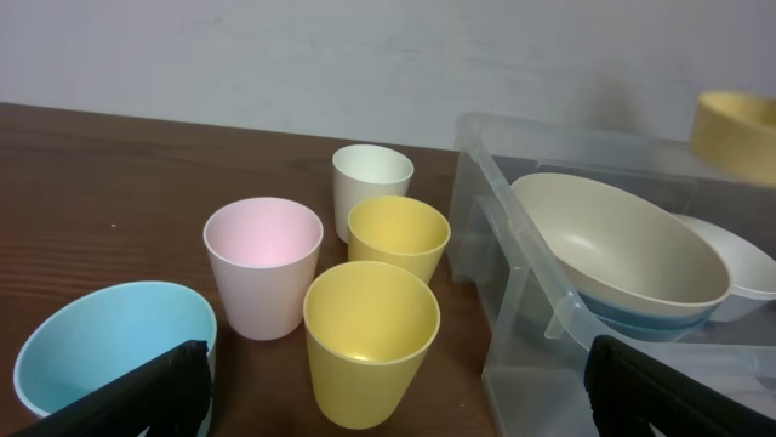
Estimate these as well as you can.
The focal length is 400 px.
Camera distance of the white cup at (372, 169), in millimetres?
390mm.
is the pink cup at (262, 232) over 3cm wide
Yes.
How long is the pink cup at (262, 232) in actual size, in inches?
3.9in.
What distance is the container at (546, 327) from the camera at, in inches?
7.8in.
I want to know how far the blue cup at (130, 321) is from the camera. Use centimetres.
20.8cm.
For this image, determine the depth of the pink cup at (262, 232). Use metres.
0.294m.
